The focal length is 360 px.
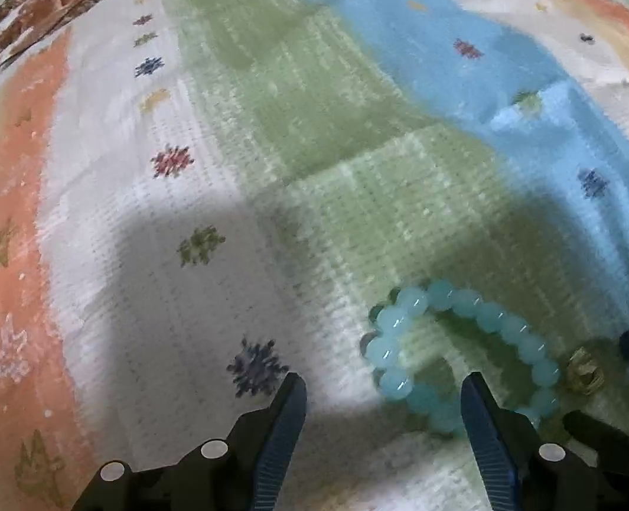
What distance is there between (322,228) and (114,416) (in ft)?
0.39

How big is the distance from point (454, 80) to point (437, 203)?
9.1 cm

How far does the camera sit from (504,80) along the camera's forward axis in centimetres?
17.9

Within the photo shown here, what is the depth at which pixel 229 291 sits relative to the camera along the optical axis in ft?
0.46

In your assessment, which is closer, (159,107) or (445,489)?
(445,489)

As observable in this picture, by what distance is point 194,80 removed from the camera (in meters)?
0.20

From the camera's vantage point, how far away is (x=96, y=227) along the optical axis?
16.2 cm

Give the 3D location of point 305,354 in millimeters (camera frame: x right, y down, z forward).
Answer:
(-4, 35, 127)

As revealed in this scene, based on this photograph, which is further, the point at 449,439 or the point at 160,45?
the point at 160,45

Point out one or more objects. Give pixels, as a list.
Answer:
- pale blue beaded bracelet [453, 340]

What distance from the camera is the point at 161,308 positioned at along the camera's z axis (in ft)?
0.46

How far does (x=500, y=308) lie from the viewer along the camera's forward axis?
12.6 centimetres

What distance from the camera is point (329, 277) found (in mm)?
138

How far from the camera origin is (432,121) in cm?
16.8

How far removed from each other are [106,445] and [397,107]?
209mm

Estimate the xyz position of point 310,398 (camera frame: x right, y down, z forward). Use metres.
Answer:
(-0.003, 0.049, 0.120)

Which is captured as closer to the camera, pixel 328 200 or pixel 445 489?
pixel 445 489

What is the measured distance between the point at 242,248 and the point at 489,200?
0.11m
